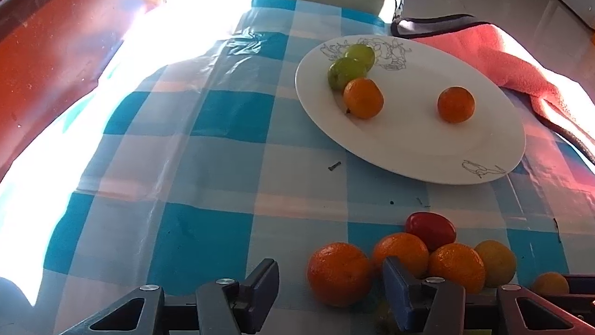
In the picture, would the pink towel at 487,47 be moved right or left to get to the small orange at 363,98?
A) right B) left
B
The pink towel at 487,47 is the goal: which vertical direction on screen gets the small orange at 363,98 there?
A) up B) down
A
Look at the pink towel at 487,47. Is the small orange at 363,98 farther from the camera than that, or closer?
A) farther B) closer
B
Camera directions only: what left/right, up/down and forward/back move takes the small orange at 363,98 to the white plate at 407,140?
A) right 3.4 centimeters, up 3.0 centimeters, forward 0.9 centimeters B) left 3.4 centimeters, up 3.0 centimeters, forward 0.9 centimeters C) right 3.4 centimeters, down 3.0 centimeters, forward 0.9 centimeters D) left 3.4 centimeters, down 3.0 centimeters, forward 0.9 centimeters
C
Is the small orange at 363,98 too wide for the fingers, given they open to 5 centimeters?
A) Yes B) No
B
